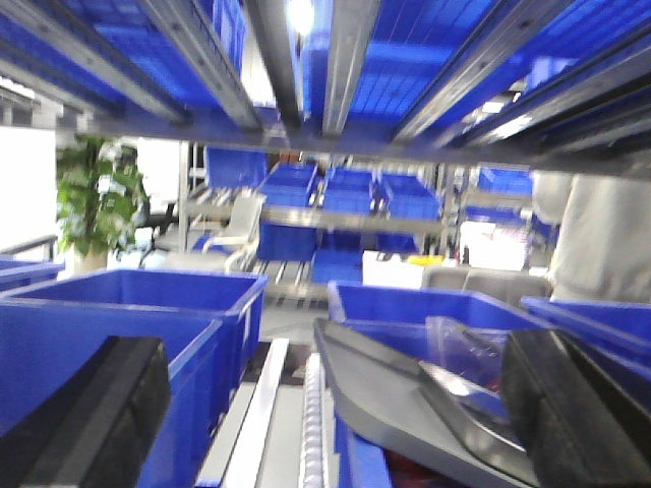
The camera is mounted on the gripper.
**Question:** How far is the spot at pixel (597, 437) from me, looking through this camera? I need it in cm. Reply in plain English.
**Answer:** Maybe 9.1 cm.

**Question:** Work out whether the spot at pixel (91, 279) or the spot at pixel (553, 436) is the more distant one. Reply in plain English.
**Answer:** The spot at pixel (91, 279) sits farther back.

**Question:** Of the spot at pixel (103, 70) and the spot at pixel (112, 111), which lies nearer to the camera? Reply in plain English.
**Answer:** Pretty sure it's the spot at pixel (103, 70).

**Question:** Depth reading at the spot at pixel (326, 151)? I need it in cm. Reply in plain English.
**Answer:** I'd estimate 104.0 cm.

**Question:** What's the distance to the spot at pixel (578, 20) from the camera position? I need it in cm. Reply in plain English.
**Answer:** 49.1 cm from the camera.

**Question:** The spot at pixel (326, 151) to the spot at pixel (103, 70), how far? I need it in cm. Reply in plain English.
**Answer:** Roughly 46.8 cm.

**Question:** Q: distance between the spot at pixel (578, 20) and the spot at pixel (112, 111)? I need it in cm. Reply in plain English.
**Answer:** The distance is about 85.5 cm.

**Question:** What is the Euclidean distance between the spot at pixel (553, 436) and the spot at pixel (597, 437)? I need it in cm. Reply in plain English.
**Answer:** Close to 1.0 cm.

